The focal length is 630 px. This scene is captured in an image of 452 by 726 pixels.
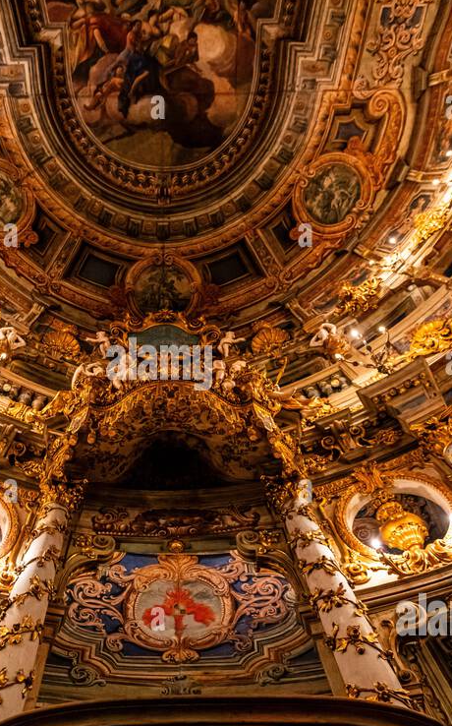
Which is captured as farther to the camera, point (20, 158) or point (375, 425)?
point (20, 158)

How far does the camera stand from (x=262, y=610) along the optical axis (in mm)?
9175

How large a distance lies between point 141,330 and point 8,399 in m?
3.41

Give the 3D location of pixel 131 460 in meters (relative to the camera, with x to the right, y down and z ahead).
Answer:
(-1.65, 1.70, 10.60)

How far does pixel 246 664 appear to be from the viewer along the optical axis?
27.5 feet

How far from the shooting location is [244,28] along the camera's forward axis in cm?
1867

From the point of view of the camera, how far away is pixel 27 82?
683 inches

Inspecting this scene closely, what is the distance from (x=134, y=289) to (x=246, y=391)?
8.14 metres

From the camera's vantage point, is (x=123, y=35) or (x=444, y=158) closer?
(x=444, y=158)

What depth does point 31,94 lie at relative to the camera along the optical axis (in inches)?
689

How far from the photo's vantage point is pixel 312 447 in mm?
12104

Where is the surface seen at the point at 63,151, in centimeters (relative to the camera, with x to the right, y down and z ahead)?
(-486, -620, 1863)

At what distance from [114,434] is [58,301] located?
8113 mm

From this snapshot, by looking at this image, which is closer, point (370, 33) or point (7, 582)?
point (7, 582)

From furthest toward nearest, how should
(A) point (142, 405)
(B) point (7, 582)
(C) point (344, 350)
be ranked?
(C) point (344, 350)
(A) point (142, 405)
(B) point (7, 582)

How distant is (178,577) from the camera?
9.37 metres

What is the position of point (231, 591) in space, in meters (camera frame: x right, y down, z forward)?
(0.07, 3.52, 9.43)

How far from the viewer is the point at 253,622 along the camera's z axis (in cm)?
905

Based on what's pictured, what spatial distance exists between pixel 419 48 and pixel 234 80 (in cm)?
522

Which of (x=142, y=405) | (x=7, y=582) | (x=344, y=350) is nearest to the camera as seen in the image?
(x=7, y=582)

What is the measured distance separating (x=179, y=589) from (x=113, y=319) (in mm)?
10121

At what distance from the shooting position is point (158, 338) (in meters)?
13.8

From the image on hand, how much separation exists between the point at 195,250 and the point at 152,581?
39.4ft
